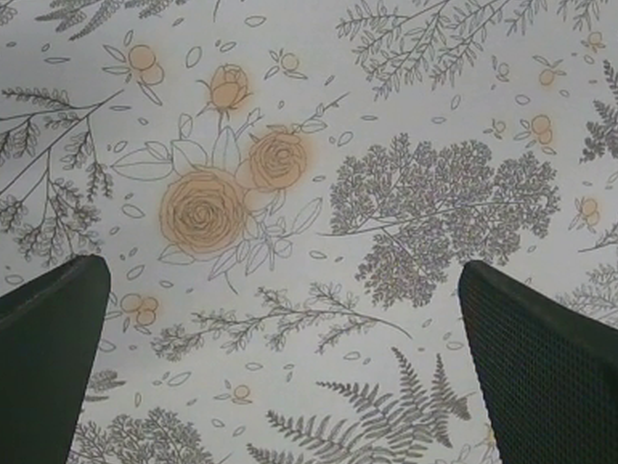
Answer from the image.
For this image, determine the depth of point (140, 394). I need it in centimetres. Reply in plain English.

From the viewpoint of this photo, point (140, 394) is 29.3 cm away.

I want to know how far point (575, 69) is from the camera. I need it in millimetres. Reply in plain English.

The z-distance from the camera to point (575, 69) is 324 mm.

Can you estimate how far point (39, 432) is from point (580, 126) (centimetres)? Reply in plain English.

Between point (580, 126) and point (39, 432), the distance is 30.7 cm.

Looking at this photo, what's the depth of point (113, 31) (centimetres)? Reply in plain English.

Point (113, 31) lies at roughly 24.6 cm from the camera.

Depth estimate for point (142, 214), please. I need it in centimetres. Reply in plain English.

From the lens, point (142, 214) is about 27.1 cm away.

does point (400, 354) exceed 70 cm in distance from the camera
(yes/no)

No.

